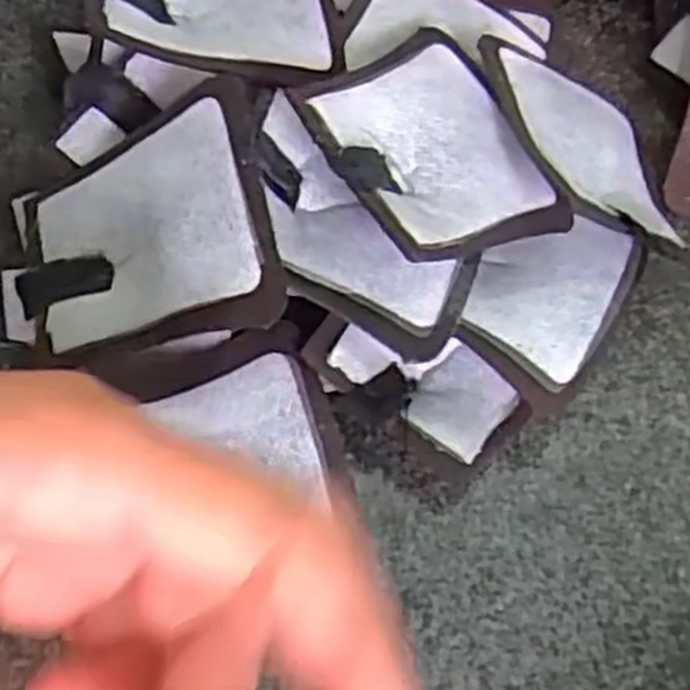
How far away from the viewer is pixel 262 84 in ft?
0.911

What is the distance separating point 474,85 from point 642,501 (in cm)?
13.8

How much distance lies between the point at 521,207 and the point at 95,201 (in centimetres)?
12.7

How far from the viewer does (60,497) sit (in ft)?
0.484

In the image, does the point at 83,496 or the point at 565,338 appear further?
the point at 565,338

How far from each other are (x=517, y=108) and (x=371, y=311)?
0.082 metres

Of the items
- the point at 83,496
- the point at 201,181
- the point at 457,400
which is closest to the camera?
the point at 83,496

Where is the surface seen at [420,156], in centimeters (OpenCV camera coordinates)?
(2.3, -5.6, 27.7)

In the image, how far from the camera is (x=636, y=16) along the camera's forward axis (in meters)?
0.368

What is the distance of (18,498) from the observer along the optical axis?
0.146 meters

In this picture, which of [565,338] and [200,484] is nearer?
[200,484]

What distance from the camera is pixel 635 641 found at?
0.859 feet

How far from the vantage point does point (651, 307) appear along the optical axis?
1.019ft

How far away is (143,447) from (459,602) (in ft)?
0.471

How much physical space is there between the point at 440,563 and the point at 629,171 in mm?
145

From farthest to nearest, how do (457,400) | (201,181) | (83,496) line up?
(457,400) > (201,181) > (83,496)

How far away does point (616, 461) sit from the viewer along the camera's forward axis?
28.6 cm

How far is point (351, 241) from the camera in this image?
0.268 metres

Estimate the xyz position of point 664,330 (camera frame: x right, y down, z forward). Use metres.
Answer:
(0.105, -0.005, 0.307)

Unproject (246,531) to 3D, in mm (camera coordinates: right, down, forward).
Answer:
(-16, 30, 152)

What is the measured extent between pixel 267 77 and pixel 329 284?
0.068 metres

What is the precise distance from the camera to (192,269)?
0.249 m

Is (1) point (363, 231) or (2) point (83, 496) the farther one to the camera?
(1) point (363, 231)
